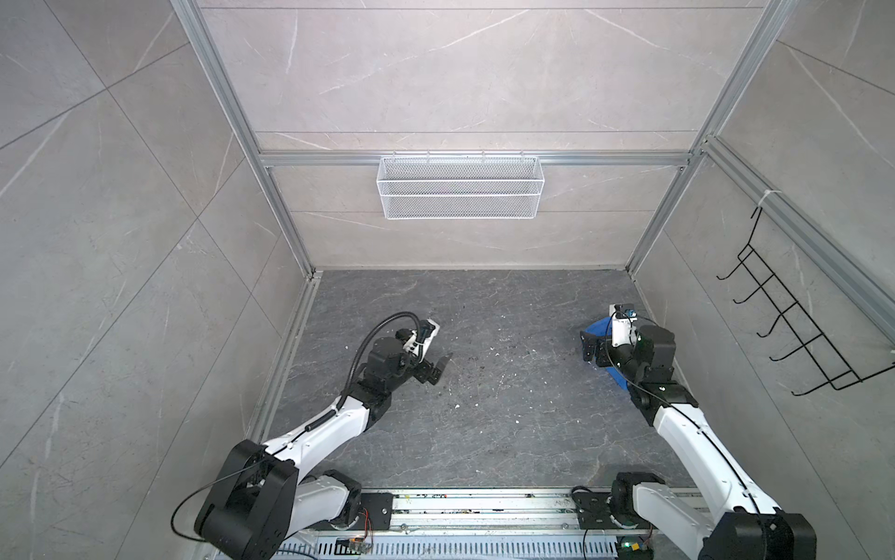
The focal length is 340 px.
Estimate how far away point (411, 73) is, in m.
0.792
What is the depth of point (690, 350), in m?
0.991
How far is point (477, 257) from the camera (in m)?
1.242
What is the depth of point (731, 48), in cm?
76.6
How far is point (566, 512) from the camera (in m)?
0.760
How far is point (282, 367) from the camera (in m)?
1.010
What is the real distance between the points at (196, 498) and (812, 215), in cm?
110.0
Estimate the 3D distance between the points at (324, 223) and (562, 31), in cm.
83.6
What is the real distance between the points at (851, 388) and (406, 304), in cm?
101.6
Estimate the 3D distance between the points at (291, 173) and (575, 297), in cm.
97.5
